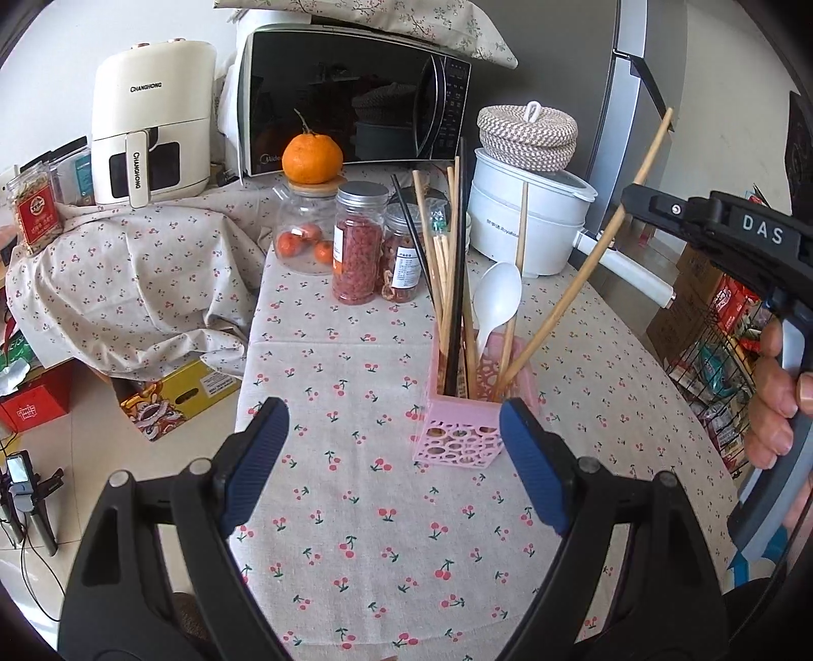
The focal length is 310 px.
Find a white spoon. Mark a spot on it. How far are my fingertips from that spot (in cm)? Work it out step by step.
Where the fingertips would meet: at (392, 401), depth ≈ 13.1 cm
White spoon: at (498, 292), depth ≈ 22.2 cm
Ahead = object depth - fingertip depth = 22.2 - 13.1 = 9.1 cm
Right of the fingertips ≈ 7.8 cm
Down from the fingertips ≈ -5.5 cm
Total distance = √(ahead² + right² + down²) = √(9.1² + 7.8² + (-5.5)²) = 13.2 cm
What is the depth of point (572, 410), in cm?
30.5
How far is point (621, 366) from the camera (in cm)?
36.6
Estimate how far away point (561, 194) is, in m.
0.394
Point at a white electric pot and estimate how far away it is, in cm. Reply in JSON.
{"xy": [560, 198], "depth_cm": 40.0}
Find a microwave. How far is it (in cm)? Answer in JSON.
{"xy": [387, 97], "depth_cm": 45.8}
